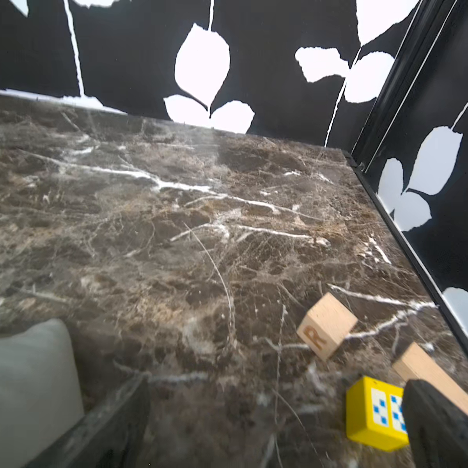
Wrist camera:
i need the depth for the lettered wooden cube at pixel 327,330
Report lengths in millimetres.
roughly 191 mm
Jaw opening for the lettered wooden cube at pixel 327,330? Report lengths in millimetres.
roughly 40 mm
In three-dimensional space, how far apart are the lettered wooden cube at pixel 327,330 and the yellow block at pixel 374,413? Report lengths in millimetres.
roughly 54 mm
